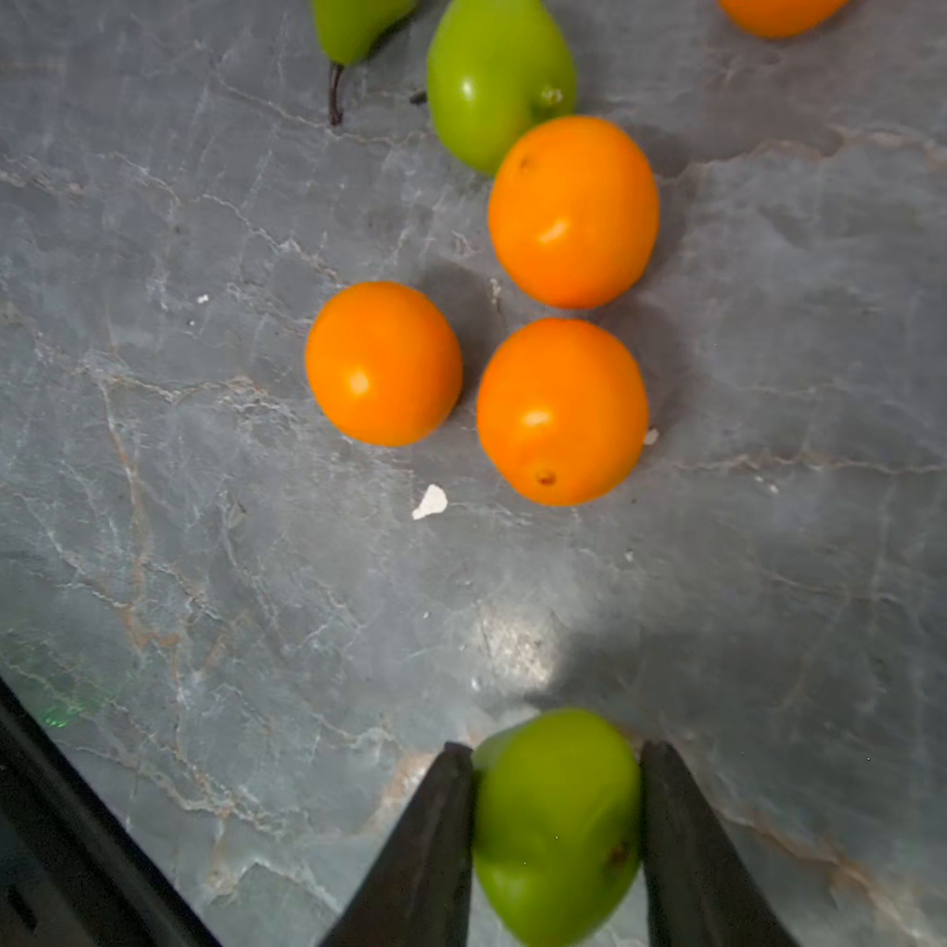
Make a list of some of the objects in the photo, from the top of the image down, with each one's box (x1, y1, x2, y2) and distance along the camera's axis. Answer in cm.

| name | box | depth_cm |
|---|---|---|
| orange fruit | [488, 115, 659, 309] | 9.1 |
| orange fruit | [305, 282, 463, 447] | 10.4 |
| orange fruit | [477, 318, 649, 506] | 9.0 |

